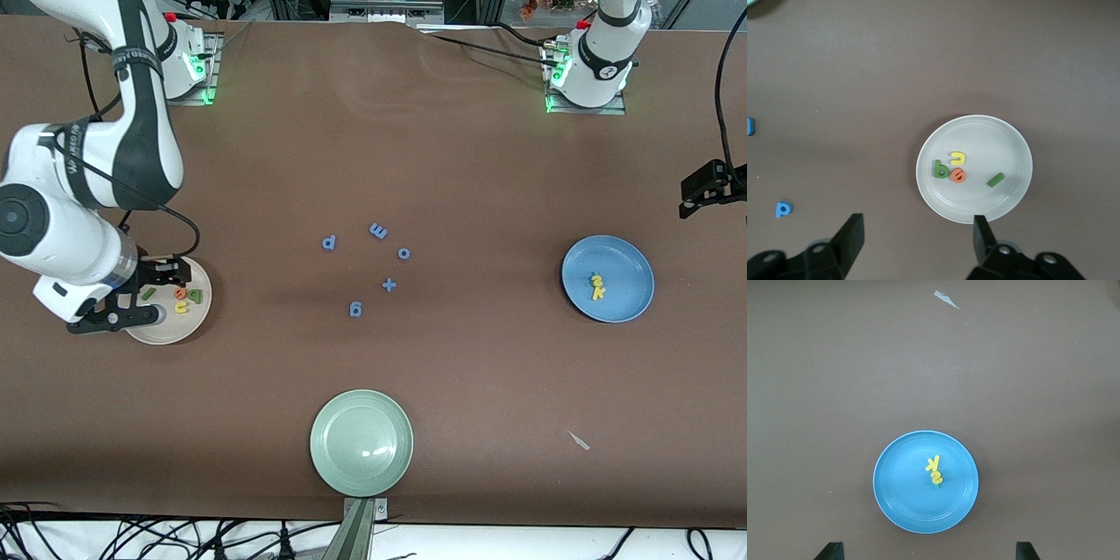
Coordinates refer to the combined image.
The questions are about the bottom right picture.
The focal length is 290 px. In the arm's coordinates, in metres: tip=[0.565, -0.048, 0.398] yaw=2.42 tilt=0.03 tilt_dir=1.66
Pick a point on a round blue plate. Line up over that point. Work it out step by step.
Round blue plate: at (894, 496)
Spot straight below the gripper: (940, 448)
Gap right in the image: about -0.089 m
Gap up in the image: about -0.091 m
Image right, in the arm's axes = (cos(yaw), sin(yaw)) = (cos(2.42), sin(2.42)) = (-0.751, 0.661)
Image up, in the arm's axes = (-sin(yaw), cos(yaw)) = (-0.661, -0.751)
Move = gap right * image right + gap up * image up = -0.089 * (-0.751, 0.661) + (-0.091) * (-0.661, -0.751) = (0.127, 0.010) m
New position = tip + move = (0.565, -0.048) + (0.127, 0.010) = (0.692, -0.038) m
Distance to move = sqrt(0.127^2 + 0.010^2) = 0.127 m
Lined up before moving (within 0.02 m)? 0.127 >= 0.02, so no
